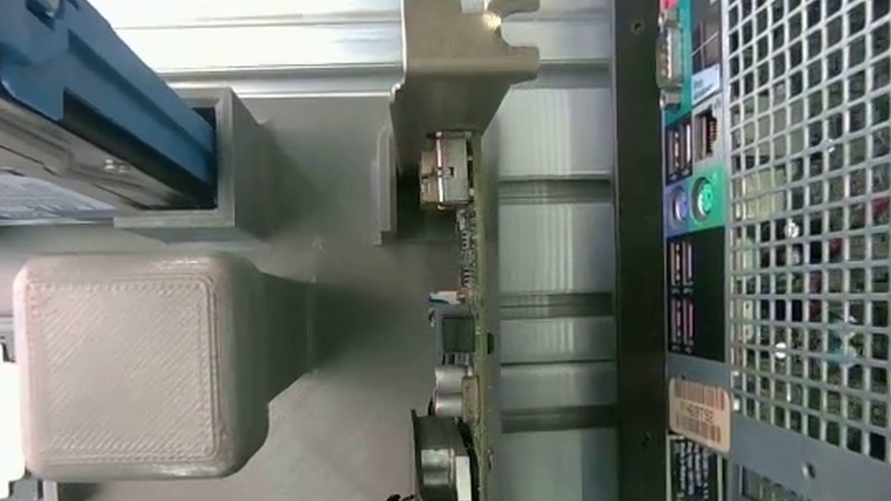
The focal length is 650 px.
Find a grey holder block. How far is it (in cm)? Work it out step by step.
Location: (124, 364)
Edge pixels: (159, 253), (163, 478)
Size in pixels = sqrt((163 - 159)^2 + (478 - 253)^2) = 225 px
Actual size ≈ 2.8 cm
Depth = focal length * actual size / size in pixels = 650 * 2.8 / 225 = 8.1 cm
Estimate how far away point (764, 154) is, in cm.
15.5
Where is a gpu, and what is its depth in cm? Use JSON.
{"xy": [463, 341], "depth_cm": 14.8}
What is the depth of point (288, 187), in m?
0.220
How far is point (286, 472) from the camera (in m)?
0.224
